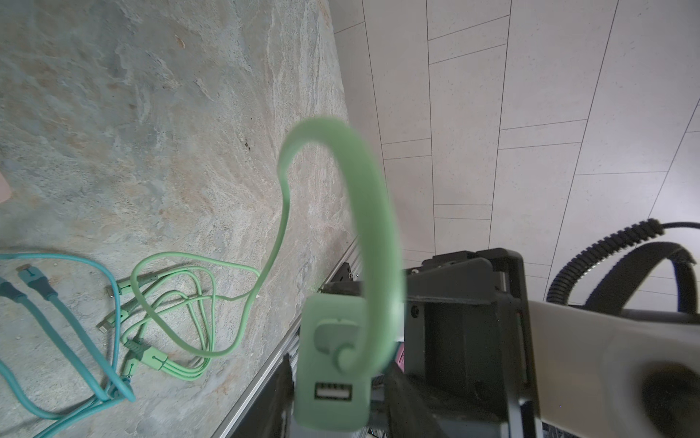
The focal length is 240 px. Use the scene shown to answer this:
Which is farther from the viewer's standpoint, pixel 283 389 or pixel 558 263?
pixel 558 263

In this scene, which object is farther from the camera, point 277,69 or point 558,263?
point 558,263

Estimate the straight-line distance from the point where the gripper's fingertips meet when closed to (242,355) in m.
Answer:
0.32

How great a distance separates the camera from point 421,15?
45.5cm

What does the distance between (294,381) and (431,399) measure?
2.96 inches

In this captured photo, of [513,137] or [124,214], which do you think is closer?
[124,214]

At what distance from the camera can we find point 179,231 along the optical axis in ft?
0.88

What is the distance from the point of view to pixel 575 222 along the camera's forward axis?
0.54 metres

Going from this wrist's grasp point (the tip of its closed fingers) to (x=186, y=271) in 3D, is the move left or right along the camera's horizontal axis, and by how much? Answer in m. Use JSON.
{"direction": "left", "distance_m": 0.172}

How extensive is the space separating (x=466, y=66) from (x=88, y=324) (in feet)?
2.11

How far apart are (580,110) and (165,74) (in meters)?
0.64

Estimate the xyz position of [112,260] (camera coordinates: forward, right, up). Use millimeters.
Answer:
(221, -206, -26)

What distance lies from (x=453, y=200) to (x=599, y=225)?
28.9 centimetres

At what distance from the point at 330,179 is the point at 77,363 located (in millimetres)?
418

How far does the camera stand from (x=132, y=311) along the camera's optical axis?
0.768ft

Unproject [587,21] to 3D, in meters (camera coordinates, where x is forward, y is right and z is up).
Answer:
(0.376, 0.381, 0.300)

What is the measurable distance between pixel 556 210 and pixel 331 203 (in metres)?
0.50

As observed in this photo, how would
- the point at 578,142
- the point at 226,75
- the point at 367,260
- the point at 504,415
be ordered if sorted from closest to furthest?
the point at 367,260 → the point at 504,415 → the point at 226,75 → the point at 578,142

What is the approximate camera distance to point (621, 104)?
411 mm

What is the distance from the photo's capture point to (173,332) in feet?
0.89

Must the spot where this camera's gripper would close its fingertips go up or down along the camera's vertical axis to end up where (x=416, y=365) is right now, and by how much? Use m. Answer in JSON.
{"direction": "down", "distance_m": 0.026}

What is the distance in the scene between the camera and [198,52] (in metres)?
0.27

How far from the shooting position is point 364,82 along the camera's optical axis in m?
0.56

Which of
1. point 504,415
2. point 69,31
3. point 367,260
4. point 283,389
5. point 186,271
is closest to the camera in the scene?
point 367,260

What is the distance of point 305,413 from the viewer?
78 millimetres

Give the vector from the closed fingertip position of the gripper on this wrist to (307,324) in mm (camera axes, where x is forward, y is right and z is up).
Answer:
(-11, -11, 20)

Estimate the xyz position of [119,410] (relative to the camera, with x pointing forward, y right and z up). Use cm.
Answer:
(23.3, -21.1, -16.2)
